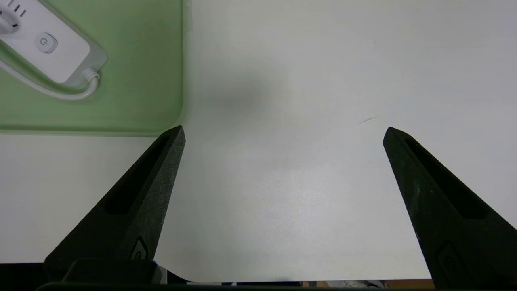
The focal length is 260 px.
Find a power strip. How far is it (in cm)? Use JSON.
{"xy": [45, 39], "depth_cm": 23.5}
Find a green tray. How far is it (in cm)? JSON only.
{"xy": [133, 107], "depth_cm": 27.6}
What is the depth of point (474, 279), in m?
0.06
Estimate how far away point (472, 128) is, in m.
0.30
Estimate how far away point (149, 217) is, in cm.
8.1
